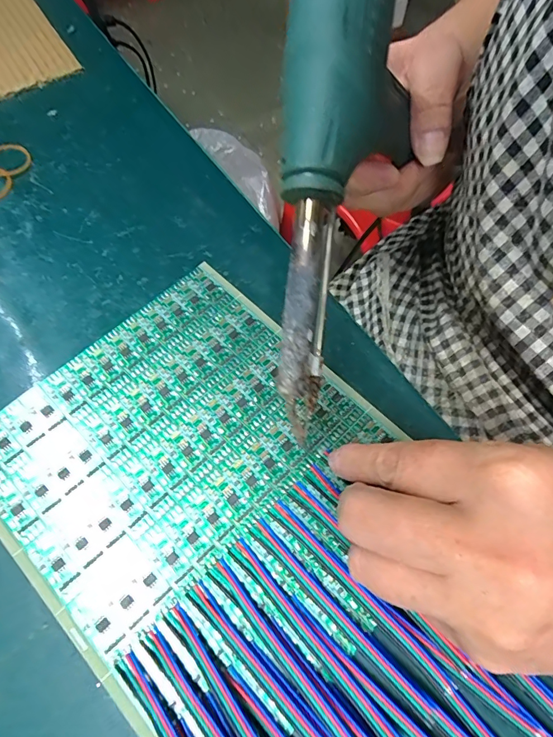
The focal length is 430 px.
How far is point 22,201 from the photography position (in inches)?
11.28

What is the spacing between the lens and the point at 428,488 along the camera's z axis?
0.470 feet

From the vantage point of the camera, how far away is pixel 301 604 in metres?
0.178

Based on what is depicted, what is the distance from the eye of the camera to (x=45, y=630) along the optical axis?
176 millimetres

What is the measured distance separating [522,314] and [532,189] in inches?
2.15

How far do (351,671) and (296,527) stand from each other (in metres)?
0.059

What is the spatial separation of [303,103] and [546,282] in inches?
5.13

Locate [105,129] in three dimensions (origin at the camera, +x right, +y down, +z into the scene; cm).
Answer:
(-12.2, -17.0, 31.6)

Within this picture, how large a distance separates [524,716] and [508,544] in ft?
0.303

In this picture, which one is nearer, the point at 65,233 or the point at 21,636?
the point at 21,636

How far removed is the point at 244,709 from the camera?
0.161m

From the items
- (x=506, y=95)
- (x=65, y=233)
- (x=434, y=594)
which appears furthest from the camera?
(x=65, y=233)

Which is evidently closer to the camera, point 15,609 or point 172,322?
point 15,609

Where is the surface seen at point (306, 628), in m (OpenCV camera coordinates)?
(0.013, 0.108, 0.174)

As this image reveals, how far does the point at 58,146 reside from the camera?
31.0 cm

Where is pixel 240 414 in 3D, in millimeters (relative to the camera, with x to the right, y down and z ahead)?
(-18, 23, 217)

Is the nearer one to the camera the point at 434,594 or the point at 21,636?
the point at 434,594

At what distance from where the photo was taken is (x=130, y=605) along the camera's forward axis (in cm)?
17.8

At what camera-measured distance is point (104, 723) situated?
0.529 feet

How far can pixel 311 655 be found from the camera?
16.9 centimetres

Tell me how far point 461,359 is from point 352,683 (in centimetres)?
17.7

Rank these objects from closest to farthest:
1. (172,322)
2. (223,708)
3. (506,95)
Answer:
(223,708)
(506,95)
(172,322)

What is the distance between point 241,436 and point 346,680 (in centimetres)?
11.0
